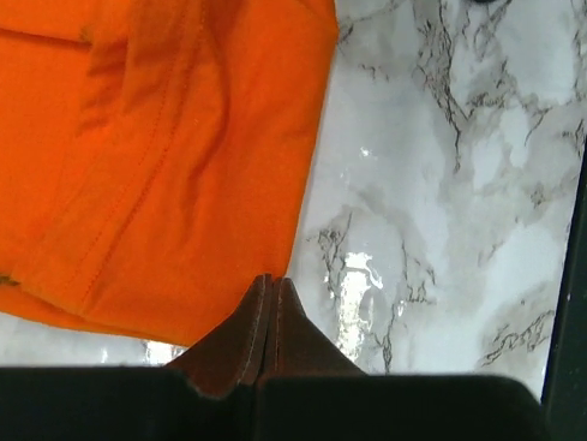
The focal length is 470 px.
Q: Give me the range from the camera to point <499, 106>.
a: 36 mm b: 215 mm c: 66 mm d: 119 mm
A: b
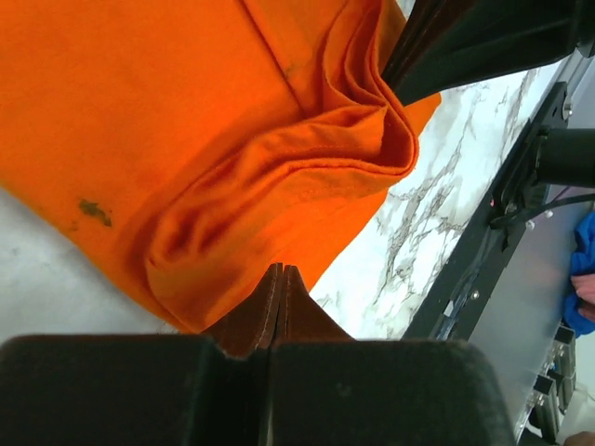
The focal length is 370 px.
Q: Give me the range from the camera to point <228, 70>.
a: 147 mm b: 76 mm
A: a
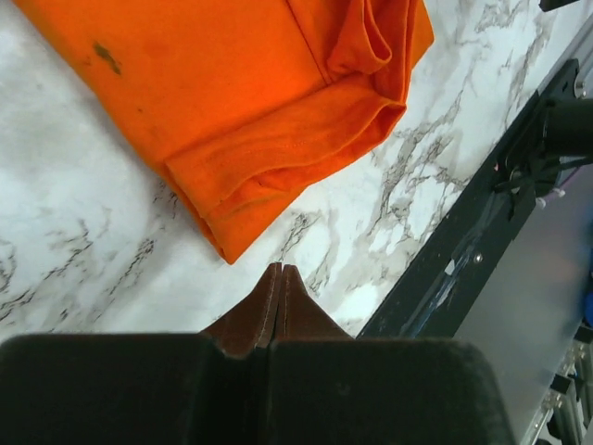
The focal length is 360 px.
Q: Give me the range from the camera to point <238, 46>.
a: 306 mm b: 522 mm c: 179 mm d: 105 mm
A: c
